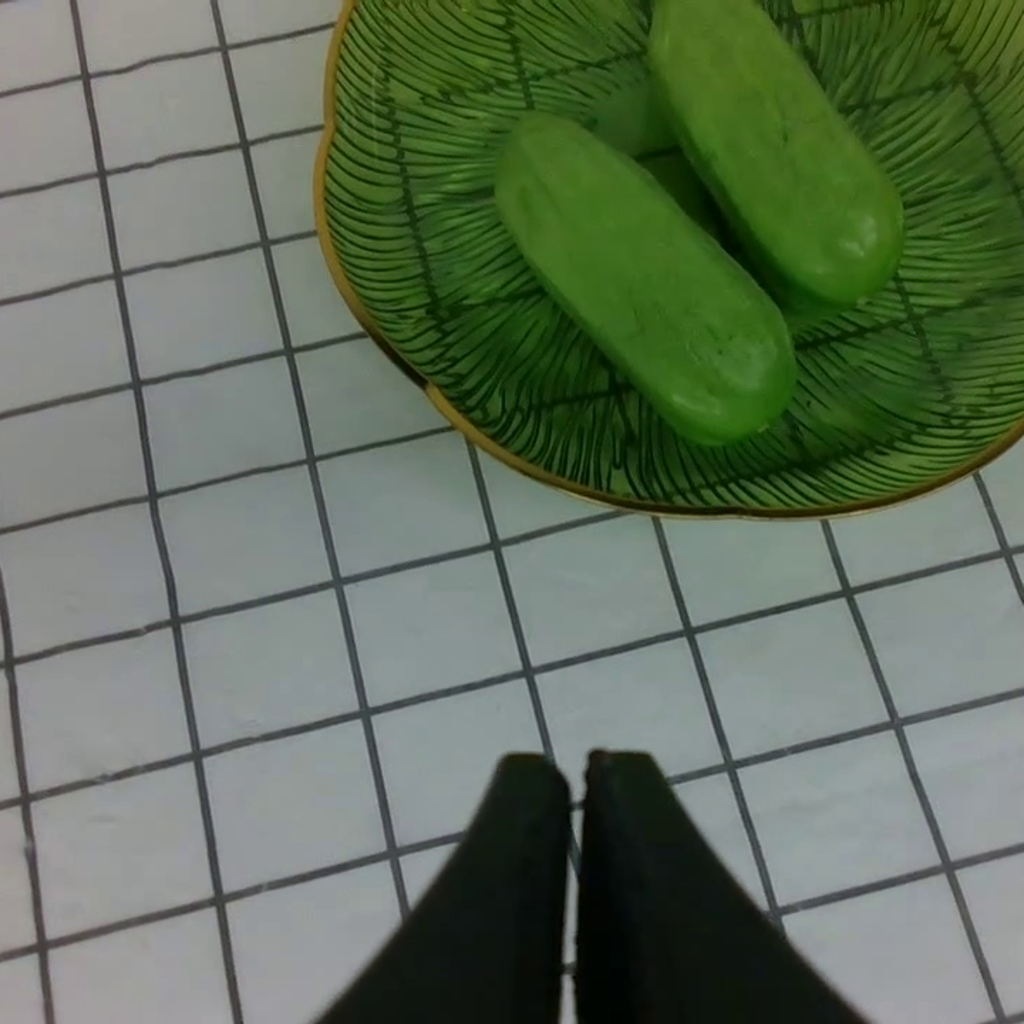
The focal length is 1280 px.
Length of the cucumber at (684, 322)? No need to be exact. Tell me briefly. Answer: Roughly 115 mm.
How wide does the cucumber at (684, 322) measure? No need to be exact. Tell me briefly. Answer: Best guess: 42 mm.
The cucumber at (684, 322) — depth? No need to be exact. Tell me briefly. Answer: 346 mm, roughly.
